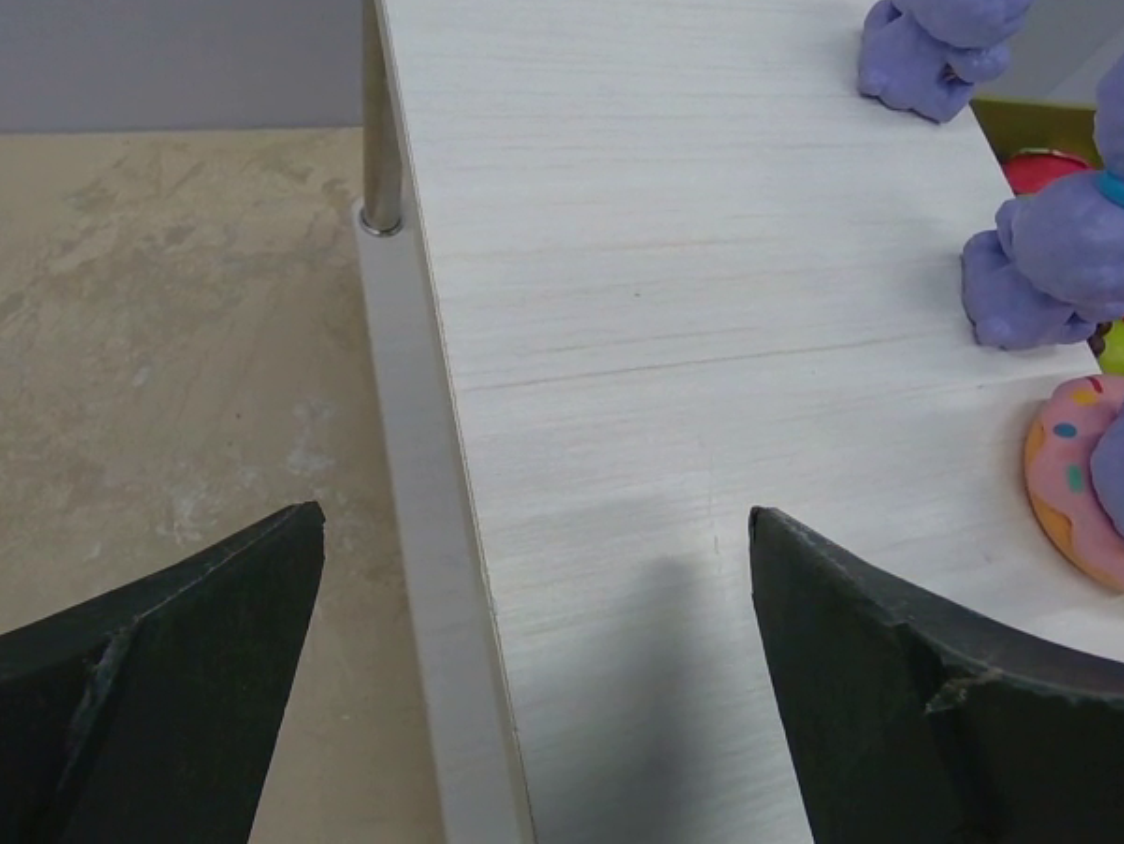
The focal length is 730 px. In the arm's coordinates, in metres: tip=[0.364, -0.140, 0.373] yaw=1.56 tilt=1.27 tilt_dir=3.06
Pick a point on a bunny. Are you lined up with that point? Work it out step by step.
Bunny: pixel (932, 40)
Going straight down, the gripper lands at: (521, 536)
Gap right in the picture ~ 0.118 m
Gap up in the picture ~ 0.155 m
Picture right, in the arm's axes = (cos(yaw), sin(yaw)) = (cos(1.56), sin(1.56)) = (0.011, 1.000)
Picture up, in the arm's axes = (-sin(yaw), cos(yaw)) = (-1.000, 0.011)
Move = gap right * picture right + gap up * picture up = 0.118 * (0.011, 1.000) + 0.155 * (-1.000, 0.011) = (-0.154, 0.120) m
Target = tip + move = (0.364, -0.140) + (-0.154, 0.120) = (0.210, -0.020) m
Distance to move = sqrt((-0.154)**2 + 0.120**2) = 0.195 m
Lined up (within 0.02 m)? 0.195 >= 0.02, so no
